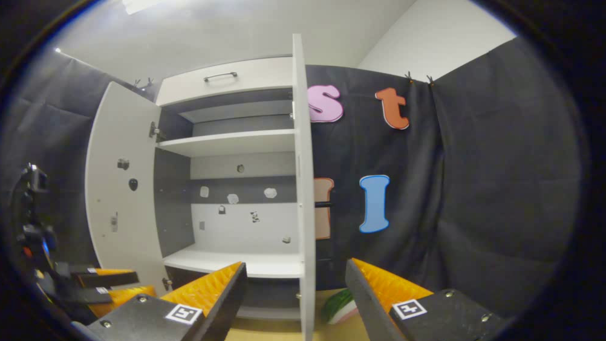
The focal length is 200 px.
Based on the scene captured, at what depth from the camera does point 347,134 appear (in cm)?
88.1

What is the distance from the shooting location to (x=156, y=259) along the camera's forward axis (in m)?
0.418

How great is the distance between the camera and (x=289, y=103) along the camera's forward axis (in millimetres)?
654

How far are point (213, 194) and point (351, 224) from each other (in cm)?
63.5

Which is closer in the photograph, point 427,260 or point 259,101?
point 259,101

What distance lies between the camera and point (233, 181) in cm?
74.3

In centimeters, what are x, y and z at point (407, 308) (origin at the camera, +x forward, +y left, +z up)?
(5.9, -5.2, -7.3)

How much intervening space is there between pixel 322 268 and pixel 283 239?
0.295m

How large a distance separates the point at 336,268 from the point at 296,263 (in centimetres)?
36.6

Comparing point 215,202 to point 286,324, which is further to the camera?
point 215,202

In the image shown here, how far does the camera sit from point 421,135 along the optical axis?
0.915 m

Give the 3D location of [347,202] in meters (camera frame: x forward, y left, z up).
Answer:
(0.861, -0.206, -0.166)

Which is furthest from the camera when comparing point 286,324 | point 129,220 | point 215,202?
point 215,202

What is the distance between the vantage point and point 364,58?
6.609 ft

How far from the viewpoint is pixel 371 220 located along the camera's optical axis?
33.98 inches

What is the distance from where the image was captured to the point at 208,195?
28.79 inches

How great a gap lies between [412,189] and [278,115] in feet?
2.512

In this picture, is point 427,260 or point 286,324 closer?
point 286,324

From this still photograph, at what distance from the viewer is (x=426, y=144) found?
0.899 m

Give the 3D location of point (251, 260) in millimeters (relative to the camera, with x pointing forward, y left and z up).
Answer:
(594, 177, -358)

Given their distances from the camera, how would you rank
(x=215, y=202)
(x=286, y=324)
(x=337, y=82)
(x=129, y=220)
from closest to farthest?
(x=129, y=220) < (x=286, y=324) < (x=215, y=202) < (x=337, y=82)

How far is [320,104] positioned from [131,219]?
0.905 m

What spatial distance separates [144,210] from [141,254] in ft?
0.494
